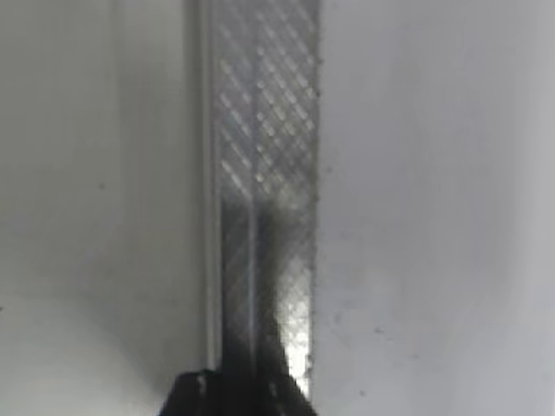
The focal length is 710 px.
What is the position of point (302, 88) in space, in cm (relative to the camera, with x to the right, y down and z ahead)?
(0.4, -1.8, 10.9)

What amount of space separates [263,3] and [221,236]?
35mm

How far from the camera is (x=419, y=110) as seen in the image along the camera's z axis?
115 millimetres

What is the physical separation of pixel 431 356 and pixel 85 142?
69 millimetres

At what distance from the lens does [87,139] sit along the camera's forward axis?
0.107 metres

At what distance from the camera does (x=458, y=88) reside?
0.116 m

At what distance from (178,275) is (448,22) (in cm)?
5.8

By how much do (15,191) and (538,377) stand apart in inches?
3.77

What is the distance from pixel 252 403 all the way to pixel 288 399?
0.010m

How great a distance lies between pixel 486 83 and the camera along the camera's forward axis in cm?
11.7

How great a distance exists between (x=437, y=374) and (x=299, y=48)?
61 millimetres

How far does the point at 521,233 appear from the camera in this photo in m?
0.123

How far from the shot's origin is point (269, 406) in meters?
0.102

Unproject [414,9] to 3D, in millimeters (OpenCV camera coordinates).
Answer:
(20, -30, 113)

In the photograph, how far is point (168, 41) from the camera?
0.351 ft

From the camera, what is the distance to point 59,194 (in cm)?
10.8

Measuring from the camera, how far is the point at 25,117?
0.346ft

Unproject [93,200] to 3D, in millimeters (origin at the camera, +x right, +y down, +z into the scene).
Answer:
(-28, -1, 108)
